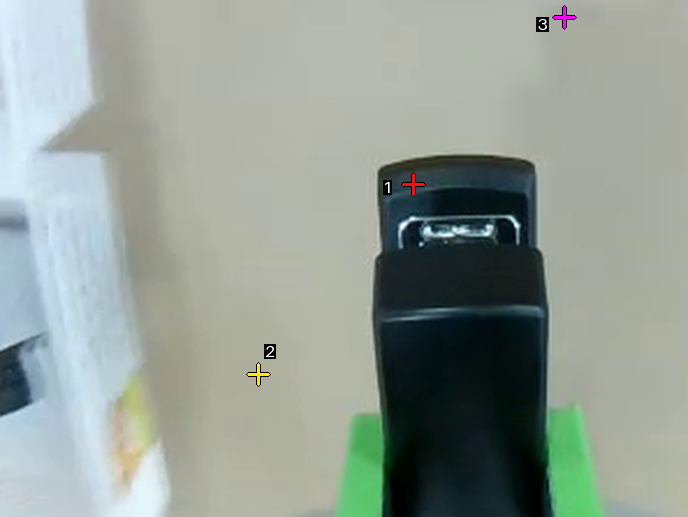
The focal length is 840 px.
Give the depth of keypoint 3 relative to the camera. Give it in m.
I'd say 0.294 meters.
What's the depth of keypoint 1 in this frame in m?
Looks like 0.148 meters.
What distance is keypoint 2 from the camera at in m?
Maybe 0.387 meters.
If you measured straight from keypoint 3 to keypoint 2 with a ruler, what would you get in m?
Somewhere around 0.209 meters.
